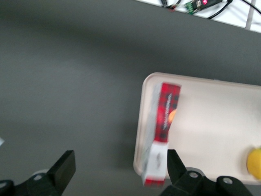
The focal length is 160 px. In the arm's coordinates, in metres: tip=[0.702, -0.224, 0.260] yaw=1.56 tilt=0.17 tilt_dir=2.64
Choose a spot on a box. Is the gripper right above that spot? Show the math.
Box: pixel (162, 123)
Where the gripper would land: (118, 118)
Error right in the image ≈ 0.086 m
Error up in the image ≈ 0.004 m
Image right, in the arm's axes = (cos(yaw), sin(yaw)) = (cos(1.56), sin(1.56)) = (0.011, 1.000)
Image up, in the arm's axes = (-sin(yaw), cos(yaw)) = (-1.000, 0.011)
Move = error right * image right + error up * image up = 0.086 * (0.011, 1.000) + 0.004 * (-1.000, 0.011) = (-0.003, 0.086) m
New position = tip + move = (0.702, -0.224) + (-0.003, 0.086) = (0.699, -0.138) m
Distance to move = sqrt((-0.003)^2 + 0.086^2) = 0.086 m
Lined up (within 0.02 m)? 0.086 >= 0.02, so no
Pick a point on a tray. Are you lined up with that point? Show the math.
Tray: pixel (211, 118)
Where the gripper would land: (118, 118)
Error right in the image ≈ 0.253 m
Error up in the image ≈ -0.005 m
Image right, in the arm's axes = (cos(yaw), sin(yaw)) = (cos(1.56), sin(1.56)) = (0.011, 1.000)
Image up, in the arm's axes = (-sin(yaw), cos(yaw)) = (-1.000, 0.011)
Move = error right * image right + error up * image up = 0.253 * (0.011, 1.000) + (-0.005) * (-1.000, 0.011) = (0.008, 0.253) m
New position = tip + move = (0.702, -0.224) + (0.008, 0.253) = (0.710, 0.029) m
Distance to move = sqrt(0.008^2 + 0.253^2) = 0.253 m
Lined up (within 0.02 m)? 0.253 >= 0.02, so no
